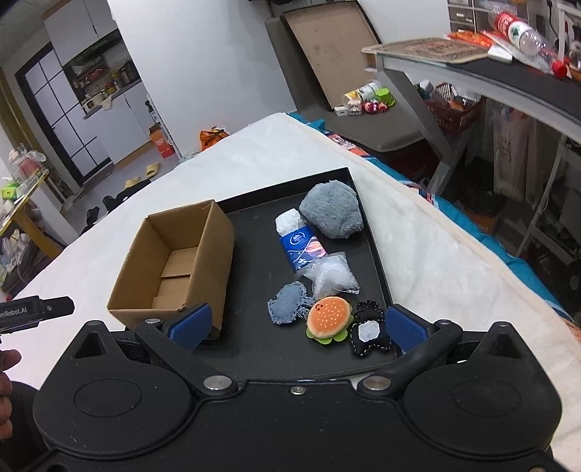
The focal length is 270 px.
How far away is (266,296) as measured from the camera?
0.37 meters

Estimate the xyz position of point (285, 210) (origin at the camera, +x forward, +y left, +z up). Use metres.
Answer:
(0.470, 0.022, 0.051)

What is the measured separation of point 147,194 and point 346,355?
0.71m

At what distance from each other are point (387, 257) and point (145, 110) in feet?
8.88

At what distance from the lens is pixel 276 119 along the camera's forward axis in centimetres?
76.4

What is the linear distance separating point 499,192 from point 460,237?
366mm

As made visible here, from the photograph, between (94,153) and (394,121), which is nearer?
(394,121)

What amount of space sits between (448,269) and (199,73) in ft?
5.30

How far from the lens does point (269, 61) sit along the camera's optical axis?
1442 millimetres

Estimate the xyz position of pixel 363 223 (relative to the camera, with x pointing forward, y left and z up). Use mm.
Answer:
(374, -91, 22)

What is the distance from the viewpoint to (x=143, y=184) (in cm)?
131.2

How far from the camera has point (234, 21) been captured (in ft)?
3.86

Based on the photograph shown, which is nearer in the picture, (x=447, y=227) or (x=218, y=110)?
(x=447, y=227)

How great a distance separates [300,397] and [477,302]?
12.23 inches

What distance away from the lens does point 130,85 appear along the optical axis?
6.301 ft

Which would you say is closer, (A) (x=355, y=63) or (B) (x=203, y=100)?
(A) (x=355, y=63)

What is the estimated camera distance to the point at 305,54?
727mm

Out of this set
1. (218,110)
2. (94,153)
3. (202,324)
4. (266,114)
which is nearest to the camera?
(202,324)

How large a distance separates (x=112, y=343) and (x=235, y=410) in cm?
4.7

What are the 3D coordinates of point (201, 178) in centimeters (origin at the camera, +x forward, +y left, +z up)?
(66.2, 25.2, 15.8)

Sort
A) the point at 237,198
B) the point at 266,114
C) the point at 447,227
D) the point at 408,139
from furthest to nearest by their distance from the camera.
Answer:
the point at 266,114 > the point at 408,139 > the point at 237,198 > the point at 447,227

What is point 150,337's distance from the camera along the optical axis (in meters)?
0.07

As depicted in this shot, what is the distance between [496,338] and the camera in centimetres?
6.7
